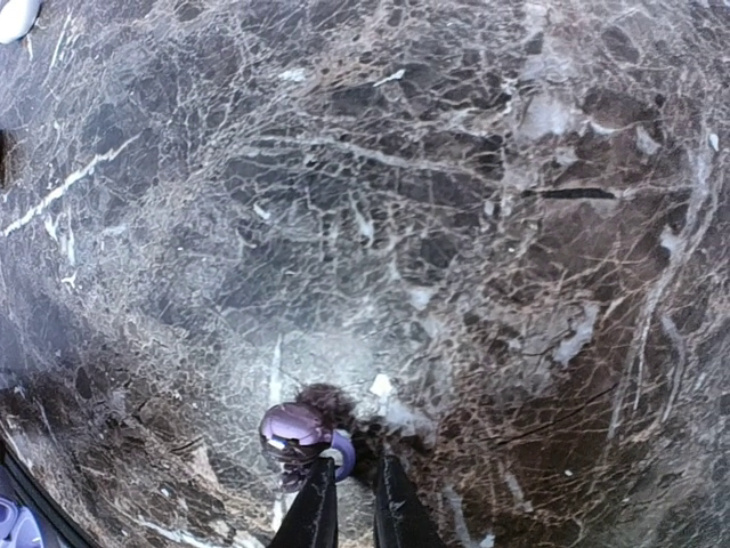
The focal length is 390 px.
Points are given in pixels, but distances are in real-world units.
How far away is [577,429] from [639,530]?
0.04 m

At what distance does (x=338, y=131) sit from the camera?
3.79 inches

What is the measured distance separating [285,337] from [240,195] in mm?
43

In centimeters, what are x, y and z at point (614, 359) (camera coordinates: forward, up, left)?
(7.3, -1.9, -5.9)

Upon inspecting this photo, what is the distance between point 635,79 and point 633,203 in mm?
30

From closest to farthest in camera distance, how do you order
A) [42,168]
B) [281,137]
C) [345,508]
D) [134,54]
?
[345,508]
[281,137]
[134,54]
[42,168]

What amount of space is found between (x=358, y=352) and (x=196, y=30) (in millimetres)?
124

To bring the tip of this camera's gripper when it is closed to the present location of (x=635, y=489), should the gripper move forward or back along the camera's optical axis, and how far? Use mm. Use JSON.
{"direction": "back", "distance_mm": 23}

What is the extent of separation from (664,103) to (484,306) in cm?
6.6

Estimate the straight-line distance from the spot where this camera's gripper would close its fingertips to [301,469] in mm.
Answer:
16

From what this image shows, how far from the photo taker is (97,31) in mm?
143

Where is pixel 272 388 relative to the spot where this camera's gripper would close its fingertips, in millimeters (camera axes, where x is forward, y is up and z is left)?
(15, 19, 24)

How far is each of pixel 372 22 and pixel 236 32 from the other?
4.8 centimetres

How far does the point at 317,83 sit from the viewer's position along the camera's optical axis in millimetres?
98

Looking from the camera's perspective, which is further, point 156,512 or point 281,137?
point 156,512

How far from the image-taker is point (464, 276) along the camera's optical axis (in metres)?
0.09

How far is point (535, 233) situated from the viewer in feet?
0.26

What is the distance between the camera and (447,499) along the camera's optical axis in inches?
3.53

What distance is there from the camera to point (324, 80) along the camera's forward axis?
0.10 meters

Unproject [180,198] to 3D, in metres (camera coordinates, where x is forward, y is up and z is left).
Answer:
(0.119, 0.025, 0.057)

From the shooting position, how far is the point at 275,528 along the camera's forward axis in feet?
0.37

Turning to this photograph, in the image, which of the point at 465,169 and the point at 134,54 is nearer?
the point at 465,169

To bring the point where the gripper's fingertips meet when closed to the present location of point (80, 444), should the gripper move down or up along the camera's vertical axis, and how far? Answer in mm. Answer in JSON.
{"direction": "down", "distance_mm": 41}

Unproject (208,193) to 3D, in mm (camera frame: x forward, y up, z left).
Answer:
(114, 25, 45)

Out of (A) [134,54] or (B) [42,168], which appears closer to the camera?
(A) [134,54]

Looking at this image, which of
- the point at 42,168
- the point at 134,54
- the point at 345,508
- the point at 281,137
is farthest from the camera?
the point at 42,168

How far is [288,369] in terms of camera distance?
10.6 cm
